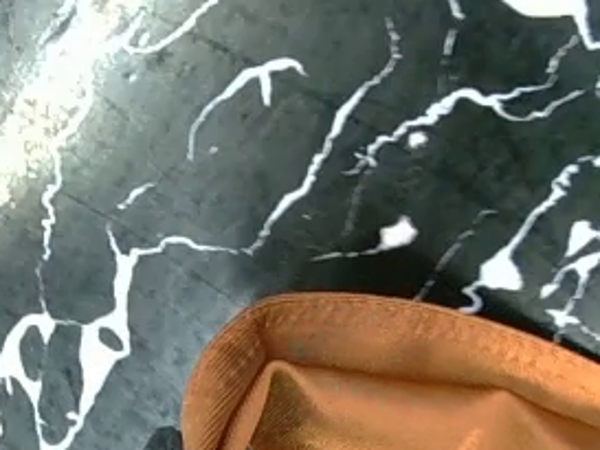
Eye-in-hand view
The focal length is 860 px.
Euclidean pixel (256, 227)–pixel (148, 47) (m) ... 0.039
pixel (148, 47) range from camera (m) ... 0.163
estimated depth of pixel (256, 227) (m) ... 0.171
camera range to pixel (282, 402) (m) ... 0.151
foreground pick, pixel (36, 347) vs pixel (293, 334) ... pixel (293, 334)
